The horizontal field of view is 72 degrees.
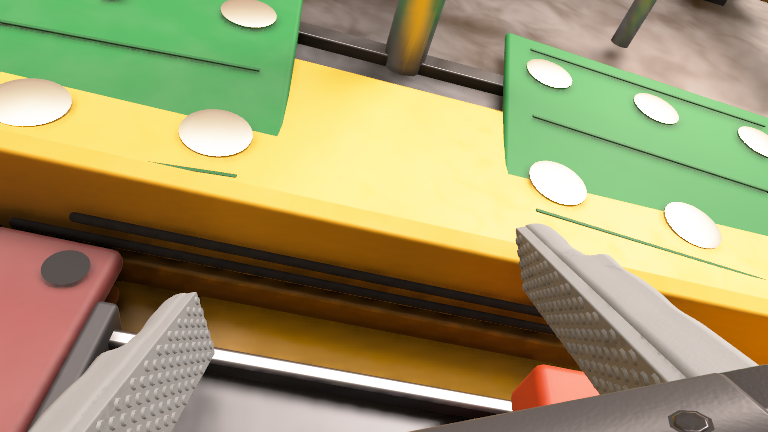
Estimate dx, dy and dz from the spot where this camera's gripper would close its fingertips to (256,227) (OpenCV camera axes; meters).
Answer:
(-0.043, -0.021, 0.028)

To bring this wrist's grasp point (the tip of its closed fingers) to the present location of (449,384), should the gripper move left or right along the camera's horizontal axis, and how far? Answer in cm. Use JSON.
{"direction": "right", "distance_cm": 3.7}

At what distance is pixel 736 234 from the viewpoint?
38.0 cm

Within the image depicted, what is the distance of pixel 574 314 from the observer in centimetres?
13.0

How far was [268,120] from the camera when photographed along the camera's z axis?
0.337m

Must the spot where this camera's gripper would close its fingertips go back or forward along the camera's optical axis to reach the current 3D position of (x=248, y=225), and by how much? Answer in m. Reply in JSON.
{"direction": "forward", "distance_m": 0.028}

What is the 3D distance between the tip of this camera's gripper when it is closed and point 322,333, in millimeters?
68

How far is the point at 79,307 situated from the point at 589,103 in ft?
1.333

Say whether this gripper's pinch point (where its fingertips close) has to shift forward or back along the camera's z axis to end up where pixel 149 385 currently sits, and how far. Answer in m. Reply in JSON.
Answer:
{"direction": "back", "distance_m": 0.045}

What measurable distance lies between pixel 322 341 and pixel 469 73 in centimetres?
29.4

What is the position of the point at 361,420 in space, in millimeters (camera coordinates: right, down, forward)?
(-9, 79, 205)

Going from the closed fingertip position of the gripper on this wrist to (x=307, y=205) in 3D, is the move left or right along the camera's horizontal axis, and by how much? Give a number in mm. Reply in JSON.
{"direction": "left", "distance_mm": 23}

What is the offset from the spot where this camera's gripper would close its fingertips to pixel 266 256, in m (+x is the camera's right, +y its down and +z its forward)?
(-0.041, -0.009, 0.036)

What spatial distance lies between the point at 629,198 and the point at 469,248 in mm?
215

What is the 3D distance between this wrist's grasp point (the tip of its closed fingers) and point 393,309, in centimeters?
6.2

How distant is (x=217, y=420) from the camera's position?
0.630 ft

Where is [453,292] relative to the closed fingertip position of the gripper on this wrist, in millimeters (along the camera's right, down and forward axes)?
(38, 7, 47)

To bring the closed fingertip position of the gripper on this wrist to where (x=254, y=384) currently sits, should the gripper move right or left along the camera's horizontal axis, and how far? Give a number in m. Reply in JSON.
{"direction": "left", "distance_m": 0.042}

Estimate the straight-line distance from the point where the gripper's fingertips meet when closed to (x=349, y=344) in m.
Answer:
0.067

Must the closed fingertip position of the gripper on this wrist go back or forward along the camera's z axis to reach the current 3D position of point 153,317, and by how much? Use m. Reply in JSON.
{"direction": "back", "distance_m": 0.020}
